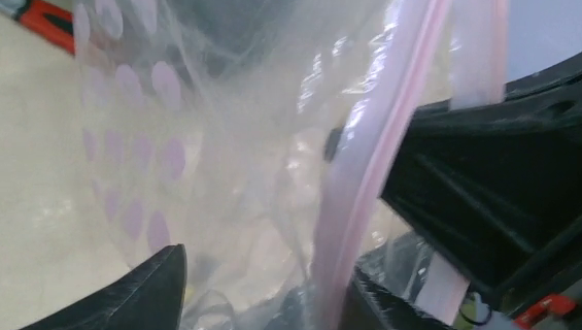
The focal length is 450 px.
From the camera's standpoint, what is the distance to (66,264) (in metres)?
0.383

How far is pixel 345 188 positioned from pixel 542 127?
0.190ft

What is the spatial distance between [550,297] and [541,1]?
0.703 m

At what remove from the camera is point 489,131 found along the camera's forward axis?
0.449ft

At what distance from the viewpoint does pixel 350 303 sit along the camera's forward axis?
0.345ft

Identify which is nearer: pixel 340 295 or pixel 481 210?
pixel 340 295

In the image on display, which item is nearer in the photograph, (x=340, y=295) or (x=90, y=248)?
(x=340, y=295)

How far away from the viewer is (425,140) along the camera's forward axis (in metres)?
0.152

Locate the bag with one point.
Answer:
(186, 108)

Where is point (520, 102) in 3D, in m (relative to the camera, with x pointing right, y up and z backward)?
(0.069, 0.019, -0.135)

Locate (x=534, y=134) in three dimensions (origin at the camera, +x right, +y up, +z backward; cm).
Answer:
(7.2, 0.9, -13.4)

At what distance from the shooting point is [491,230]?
5.97 inches

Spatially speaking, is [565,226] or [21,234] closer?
[565,226]

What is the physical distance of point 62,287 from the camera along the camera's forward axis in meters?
0.378

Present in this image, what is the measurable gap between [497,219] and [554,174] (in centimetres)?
2.2

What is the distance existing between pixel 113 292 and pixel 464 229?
4.61 inches

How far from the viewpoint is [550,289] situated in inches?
5.14

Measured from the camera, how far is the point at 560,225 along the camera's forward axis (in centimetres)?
13.7
